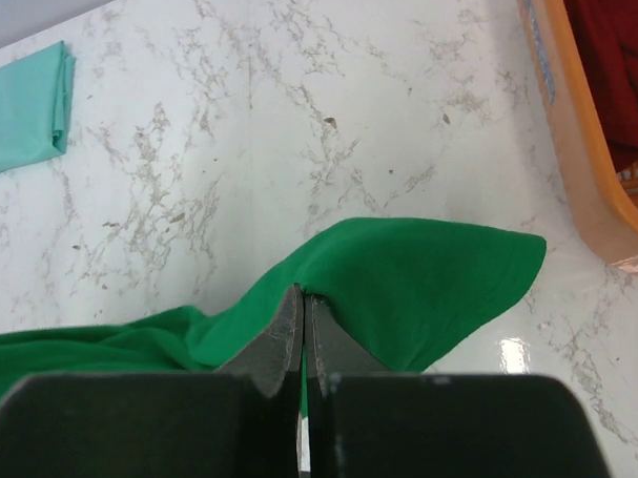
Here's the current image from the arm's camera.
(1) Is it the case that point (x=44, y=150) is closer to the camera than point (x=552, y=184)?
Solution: Nope
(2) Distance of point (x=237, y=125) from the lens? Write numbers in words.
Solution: Fifty-four centimetres
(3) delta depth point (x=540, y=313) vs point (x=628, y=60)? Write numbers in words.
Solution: Seven centimetres
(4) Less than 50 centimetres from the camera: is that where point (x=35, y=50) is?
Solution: Nope
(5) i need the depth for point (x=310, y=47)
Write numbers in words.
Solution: Fifty-two centimetres
